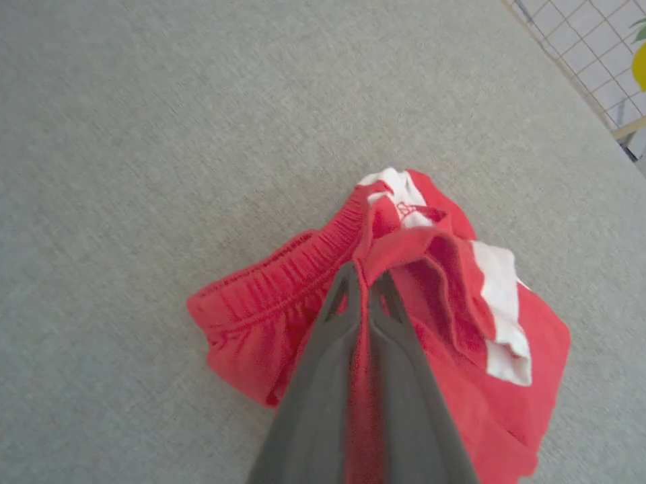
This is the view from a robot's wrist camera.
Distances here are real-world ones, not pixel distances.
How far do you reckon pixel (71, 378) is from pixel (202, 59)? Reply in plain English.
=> About 6.4 inches apart.
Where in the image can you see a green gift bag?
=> The camera can't see the green gift bag from here.
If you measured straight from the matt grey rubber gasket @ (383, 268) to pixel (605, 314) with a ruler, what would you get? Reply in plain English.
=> This image doesn't seem to have a matt grey rubber gasket in it.
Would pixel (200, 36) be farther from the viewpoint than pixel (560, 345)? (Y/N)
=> Y.
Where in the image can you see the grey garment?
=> I'd need a view that shows the grey garment, and this one doesn't.
